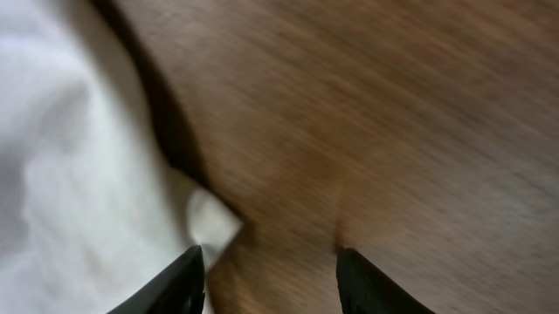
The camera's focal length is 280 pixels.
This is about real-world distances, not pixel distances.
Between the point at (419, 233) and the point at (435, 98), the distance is 4 centimeters.
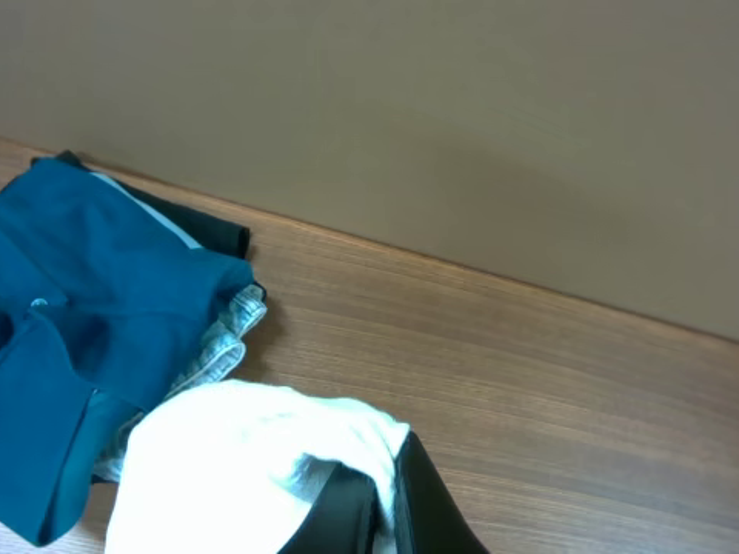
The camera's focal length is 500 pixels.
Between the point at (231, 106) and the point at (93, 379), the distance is 25 centimeters.
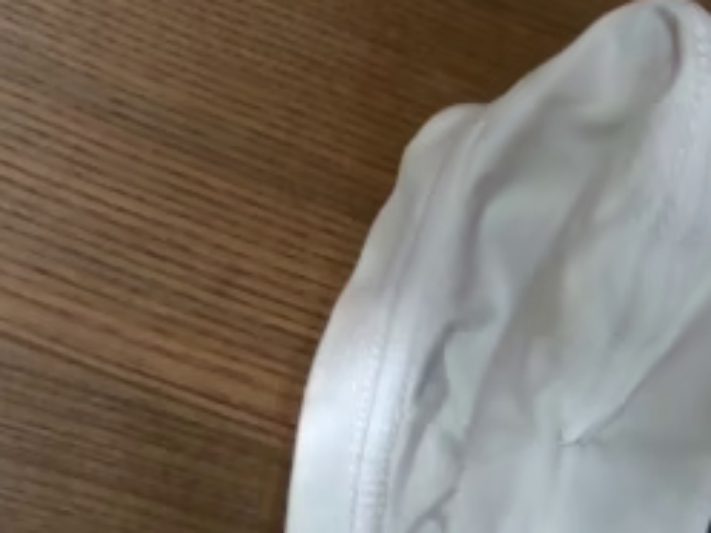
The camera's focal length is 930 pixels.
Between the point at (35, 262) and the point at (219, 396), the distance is 5 centimeters.
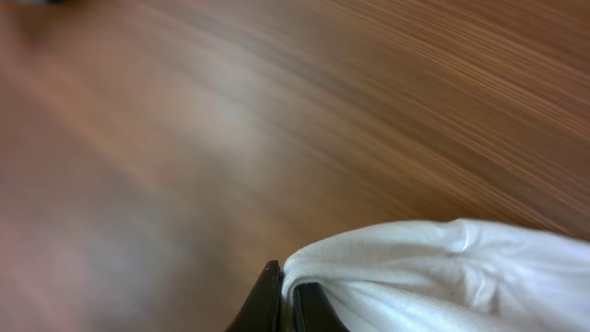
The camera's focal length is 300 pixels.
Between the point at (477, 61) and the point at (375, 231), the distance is 13 centimeters.
